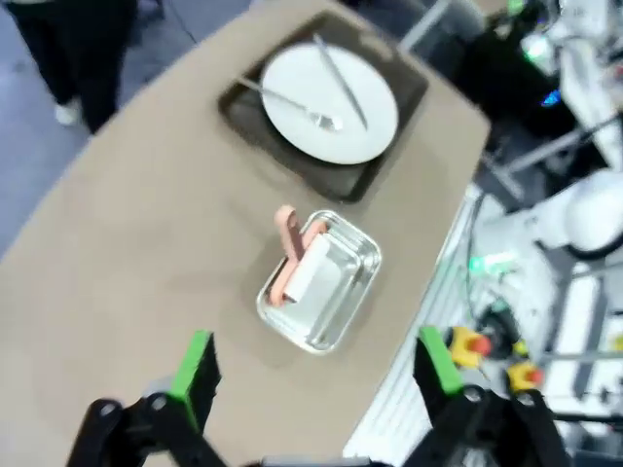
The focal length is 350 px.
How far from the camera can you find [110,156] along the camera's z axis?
1.571 ft

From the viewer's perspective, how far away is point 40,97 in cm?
122.9

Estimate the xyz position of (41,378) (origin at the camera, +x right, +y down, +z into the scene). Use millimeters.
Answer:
(-384, 200, 370)

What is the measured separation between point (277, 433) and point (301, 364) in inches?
4.39

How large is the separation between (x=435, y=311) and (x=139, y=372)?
0.621 m

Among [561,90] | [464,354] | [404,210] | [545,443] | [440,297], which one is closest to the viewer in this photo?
[545,443]

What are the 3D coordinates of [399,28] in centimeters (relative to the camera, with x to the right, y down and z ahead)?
(59.2, -140.5, 202.5)

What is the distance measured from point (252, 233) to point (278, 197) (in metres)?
0.075

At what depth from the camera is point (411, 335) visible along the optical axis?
72.6 cm

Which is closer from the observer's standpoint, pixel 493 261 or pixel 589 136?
pixel 493 261

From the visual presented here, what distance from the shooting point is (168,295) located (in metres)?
0.463

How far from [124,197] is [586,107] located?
203.6 cm

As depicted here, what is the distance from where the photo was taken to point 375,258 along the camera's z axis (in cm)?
52.1

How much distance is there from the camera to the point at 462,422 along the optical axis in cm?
8.1

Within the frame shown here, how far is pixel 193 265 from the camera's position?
48.4 centimetres

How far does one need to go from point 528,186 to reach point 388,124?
6.511 ft

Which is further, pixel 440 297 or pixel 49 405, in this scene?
pixel 440 297

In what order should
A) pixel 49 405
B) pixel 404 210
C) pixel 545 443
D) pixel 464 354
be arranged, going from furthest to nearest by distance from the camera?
pixel 464 354 > pixel 404 210 > pixel 49 405 > pixel 545 443

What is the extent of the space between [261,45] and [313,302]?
0.497 metres

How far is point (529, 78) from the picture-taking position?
4.473ft

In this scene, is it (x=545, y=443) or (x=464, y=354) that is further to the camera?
(x=464, y=354)

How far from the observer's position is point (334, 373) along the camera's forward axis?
0.510 metres

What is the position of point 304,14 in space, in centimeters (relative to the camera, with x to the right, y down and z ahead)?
(-1.5, -50.4, 68.3)
